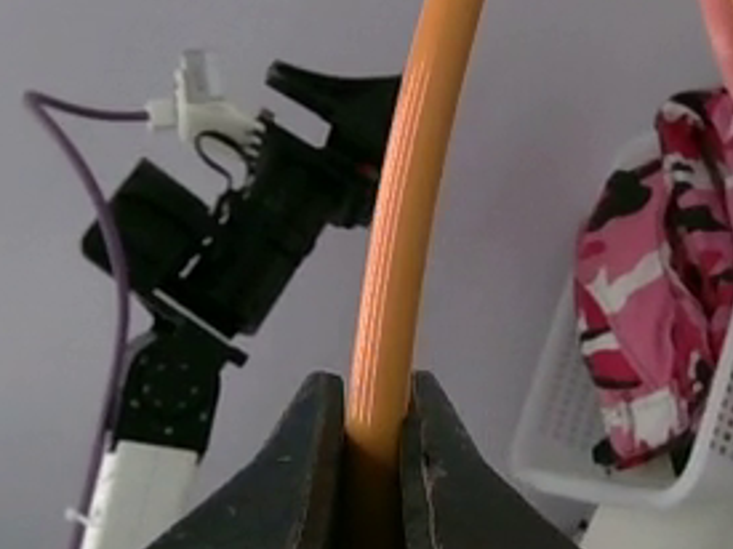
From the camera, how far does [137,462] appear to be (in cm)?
61.6

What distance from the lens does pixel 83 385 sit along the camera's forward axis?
0.92 meters

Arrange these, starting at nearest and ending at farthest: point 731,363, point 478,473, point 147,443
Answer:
point 478,473 → point 147,443 → point 731,363

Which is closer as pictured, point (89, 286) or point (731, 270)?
point (731, 270)

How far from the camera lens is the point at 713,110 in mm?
812

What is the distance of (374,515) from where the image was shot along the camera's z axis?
94 millimetres

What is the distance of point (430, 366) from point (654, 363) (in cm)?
23.7

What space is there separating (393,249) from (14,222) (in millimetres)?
821

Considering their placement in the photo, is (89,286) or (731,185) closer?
(731,185)

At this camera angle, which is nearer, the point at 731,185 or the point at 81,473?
the point at 731,185

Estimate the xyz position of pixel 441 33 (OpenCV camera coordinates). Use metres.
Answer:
(0.008, -0.027, 0.114)

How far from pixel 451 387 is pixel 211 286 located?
1.432 feet

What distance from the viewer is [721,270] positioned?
2.566 feet

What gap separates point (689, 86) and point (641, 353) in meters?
0.33

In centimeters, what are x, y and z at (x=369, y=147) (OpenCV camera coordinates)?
(0.2, -7.8, 64.1)

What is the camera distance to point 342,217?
0.67m

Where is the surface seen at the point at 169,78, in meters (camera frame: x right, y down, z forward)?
(-0.168, -0.168, 0.894)

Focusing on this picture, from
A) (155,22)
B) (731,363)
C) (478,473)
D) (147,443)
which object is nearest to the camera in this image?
(478,473)

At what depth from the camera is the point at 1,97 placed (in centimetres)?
86.3

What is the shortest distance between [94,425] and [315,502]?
86.8 cm

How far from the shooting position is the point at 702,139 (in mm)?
837

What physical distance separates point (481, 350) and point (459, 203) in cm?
14.6

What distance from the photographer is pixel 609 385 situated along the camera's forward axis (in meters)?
0.90
